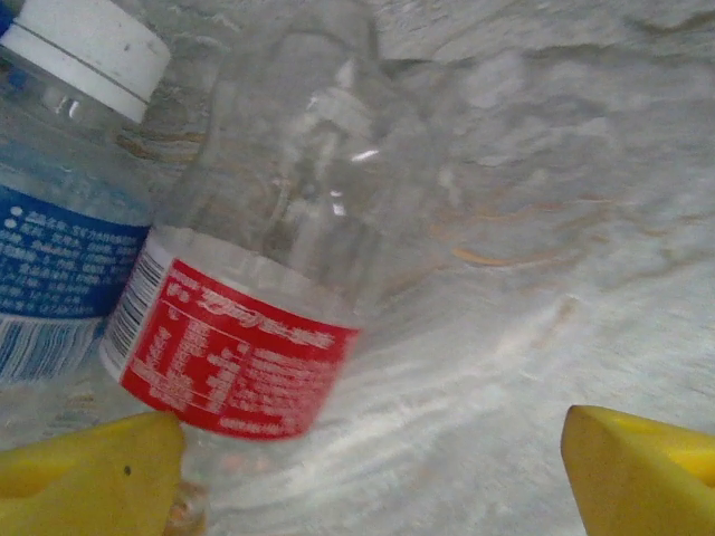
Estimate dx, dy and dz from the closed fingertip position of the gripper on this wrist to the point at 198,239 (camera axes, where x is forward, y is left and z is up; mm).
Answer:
(1, 37, 41)

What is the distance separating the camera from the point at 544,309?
0.17 metres

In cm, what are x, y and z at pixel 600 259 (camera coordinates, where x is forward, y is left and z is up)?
(16.7, -9.1, 0.3)

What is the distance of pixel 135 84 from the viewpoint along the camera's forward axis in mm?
104

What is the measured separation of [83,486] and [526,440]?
15.7cm

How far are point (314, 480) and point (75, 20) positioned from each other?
6.19 inches

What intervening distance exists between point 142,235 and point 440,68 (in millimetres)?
110

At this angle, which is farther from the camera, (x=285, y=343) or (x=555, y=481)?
(x=555, y=481)

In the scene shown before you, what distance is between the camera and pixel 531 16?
0.15m

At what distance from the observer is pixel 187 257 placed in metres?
0.09

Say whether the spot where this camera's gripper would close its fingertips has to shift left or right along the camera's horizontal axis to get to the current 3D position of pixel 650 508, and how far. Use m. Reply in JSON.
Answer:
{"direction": "right", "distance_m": 0.042}

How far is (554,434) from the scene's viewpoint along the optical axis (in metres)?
0.17

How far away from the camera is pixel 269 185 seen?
14.8 cm

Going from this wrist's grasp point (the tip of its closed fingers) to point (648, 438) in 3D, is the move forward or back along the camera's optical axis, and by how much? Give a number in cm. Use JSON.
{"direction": "back", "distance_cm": 2.1}

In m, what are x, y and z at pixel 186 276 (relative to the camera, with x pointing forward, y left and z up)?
(0.092, 0.037, -0.002)

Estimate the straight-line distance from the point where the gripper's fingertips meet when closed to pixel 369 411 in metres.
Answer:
0.07

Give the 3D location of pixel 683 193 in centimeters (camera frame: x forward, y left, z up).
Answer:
(16.8, -12.4, 2.9)

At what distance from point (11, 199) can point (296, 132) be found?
0.08 metres

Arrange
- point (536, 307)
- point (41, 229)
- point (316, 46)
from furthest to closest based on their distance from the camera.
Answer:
point (536, 307), point (316, 46), point (41, 229)

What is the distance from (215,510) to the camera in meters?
0.16

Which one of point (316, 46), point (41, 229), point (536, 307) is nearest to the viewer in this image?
point (41, 229)

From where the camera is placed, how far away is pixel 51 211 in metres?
0.09

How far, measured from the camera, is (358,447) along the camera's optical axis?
165 mm

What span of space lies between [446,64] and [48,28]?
0.373 feet

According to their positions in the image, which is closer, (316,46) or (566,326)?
(316,46)

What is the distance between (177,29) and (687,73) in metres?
0.18
